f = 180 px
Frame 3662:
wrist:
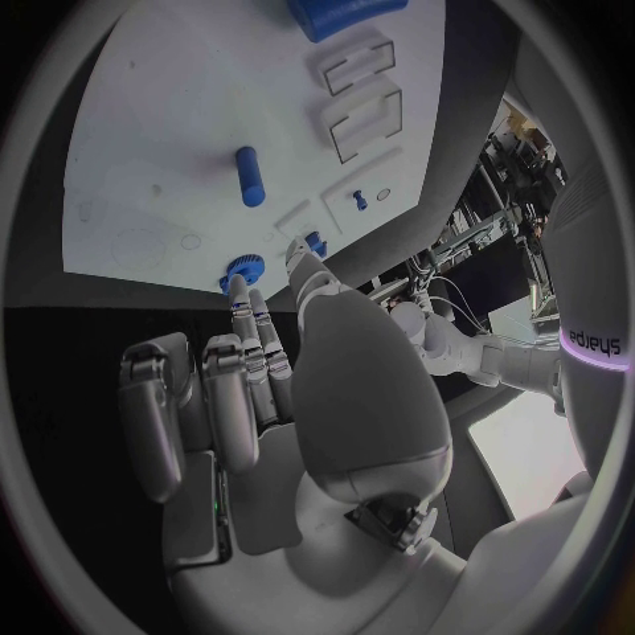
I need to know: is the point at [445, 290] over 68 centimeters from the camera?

yes

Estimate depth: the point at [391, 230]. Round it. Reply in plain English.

I'd estimate 37 centimeters.

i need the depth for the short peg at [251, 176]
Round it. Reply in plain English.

10 centimeters.

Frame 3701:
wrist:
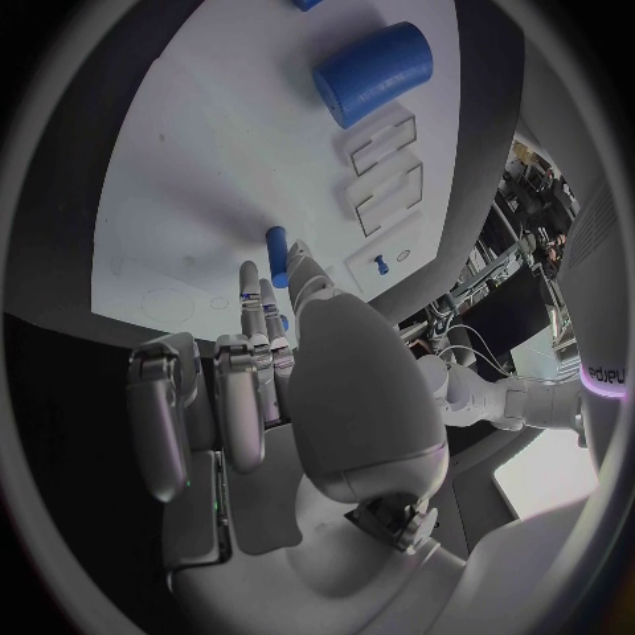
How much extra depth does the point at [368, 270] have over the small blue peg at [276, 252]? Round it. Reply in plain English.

That's about 12 centimeters.

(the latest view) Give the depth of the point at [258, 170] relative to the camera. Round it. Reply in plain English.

Depth: 10 centimeters.

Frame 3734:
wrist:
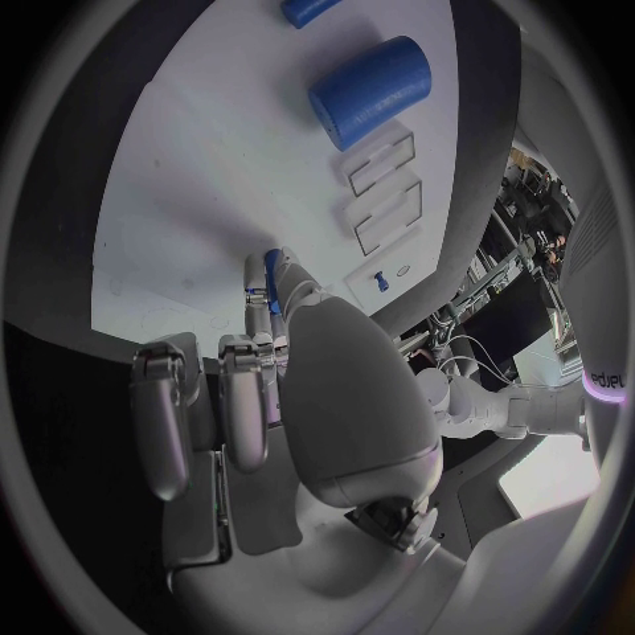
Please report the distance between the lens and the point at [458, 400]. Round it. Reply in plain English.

It's roughly 28 centimeters from the lens.

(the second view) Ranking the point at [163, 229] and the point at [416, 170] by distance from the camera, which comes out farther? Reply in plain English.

The point at [416, 170] is more distant.

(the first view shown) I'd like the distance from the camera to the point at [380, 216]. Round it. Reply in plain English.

Close to 29 centimeters.

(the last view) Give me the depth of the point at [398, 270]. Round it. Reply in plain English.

Maybe 25 centimeters.

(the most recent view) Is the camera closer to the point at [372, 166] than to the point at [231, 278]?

yes

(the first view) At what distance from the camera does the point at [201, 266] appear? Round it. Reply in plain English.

It's roughly 22 centimeters from the lens.

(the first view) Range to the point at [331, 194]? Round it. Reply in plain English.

Roughly 20 centimeters from the viewpoint.

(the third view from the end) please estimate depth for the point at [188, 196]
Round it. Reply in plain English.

Maybe 12 centimeters.

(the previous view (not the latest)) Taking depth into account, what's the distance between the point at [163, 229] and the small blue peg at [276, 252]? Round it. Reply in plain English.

Just about 9 centimeters.

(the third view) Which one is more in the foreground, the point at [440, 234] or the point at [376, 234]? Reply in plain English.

The point at [376, 234] is the nearer one.

